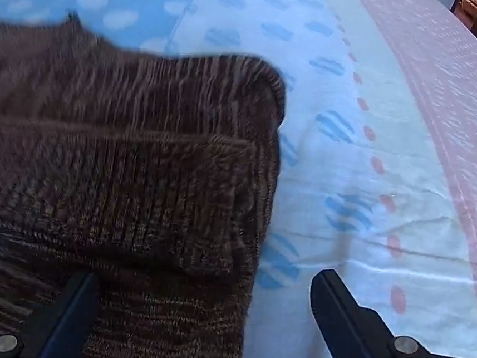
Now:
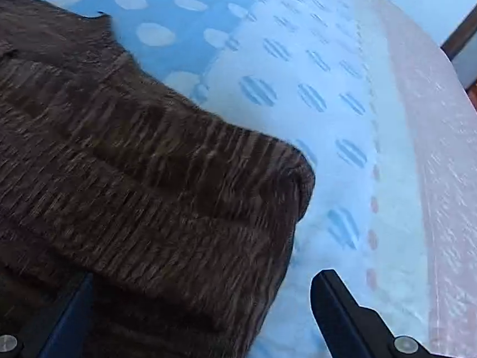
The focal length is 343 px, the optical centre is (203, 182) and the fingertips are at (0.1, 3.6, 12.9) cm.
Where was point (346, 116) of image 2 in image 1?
[315, 39]
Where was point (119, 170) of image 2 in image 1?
[108, 121]
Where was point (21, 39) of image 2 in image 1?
[7, 51]
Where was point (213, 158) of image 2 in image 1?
[185, 82]
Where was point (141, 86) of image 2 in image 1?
[116, 55]
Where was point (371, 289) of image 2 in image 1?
[379, 174]
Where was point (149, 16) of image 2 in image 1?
[111, 7]
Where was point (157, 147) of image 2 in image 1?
[138, 90]
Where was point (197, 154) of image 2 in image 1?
[171, 83]
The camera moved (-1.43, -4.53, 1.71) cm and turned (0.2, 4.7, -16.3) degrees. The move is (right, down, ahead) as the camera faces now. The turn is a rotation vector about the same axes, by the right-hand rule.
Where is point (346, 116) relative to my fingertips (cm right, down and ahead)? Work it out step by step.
Same point in image 1: (315, 39)
Lens distortion: too large to triangulate
Depth ~ 30.1 cm
Right of the camera ~ 13.5 cm
Down from the camera ~ -6.3 cm
From the fingertips = (right, down, depth) - fingertips = (13.5, -6.3, 30.1) - (0.1, 3.6, 12.9) = (13.4, -9.9, 17.2) cm
Between the fingers? no
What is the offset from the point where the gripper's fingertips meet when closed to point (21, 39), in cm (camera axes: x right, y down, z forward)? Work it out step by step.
Same point in image 1: (7, 51)
Lens distortion: too large to triangulate
Depth ~ 18.7 cm
Right of the camera ~ -11.9 cm
Down from the camera ~ -9.4 cm
From the fingertips = (right, down, depth) - fingertips = (-11.9, -9.4, 18.7) - (0.1, 3.6, 12.9) = (-12.0, -13.0, 5.8) cm
Between the fingers? no
